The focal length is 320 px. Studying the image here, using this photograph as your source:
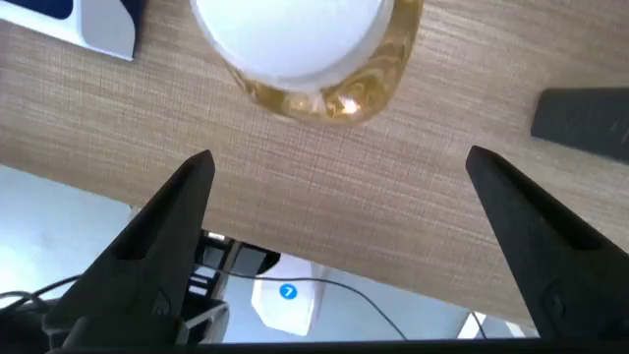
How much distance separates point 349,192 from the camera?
9.81 inches

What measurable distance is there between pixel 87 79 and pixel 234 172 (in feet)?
0.429

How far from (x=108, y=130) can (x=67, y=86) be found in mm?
44

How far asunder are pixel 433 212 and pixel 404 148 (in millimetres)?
56

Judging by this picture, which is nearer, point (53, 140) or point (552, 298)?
point (552, 298)

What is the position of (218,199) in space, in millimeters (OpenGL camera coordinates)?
(-76, -20, -258)

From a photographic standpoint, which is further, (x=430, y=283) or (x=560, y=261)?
(x=430, y=283)

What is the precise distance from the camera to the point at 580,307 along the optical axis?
69mm

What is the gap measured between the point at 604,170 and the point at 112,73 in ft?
1.209

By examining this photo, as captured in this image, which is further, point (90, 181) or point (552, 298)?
point (90, 181)

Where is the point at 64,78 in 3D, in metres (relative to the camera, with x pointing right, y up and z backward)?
(-0.190, 0.073, -0.243)

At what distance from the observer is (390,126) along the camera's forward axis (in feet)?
0.773

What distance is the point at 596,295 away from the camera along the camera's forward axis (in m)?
0.065

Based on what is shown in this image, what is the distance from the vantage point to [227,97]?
0.238m

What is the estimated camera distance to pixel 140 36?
234 millimetres

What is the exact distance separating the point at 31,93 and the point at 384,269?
0.310 metres

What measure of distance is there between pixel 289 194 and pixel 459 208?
131 mm

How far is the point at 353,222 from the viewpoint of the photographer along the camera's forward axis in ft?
0.832

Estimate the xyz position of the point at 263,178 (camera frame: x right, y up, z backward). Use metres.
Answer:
(-0.039, -0.003, -0.251)

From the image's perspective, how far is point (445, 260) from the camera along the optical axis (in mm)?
252

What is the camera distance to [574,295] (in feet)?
0.233
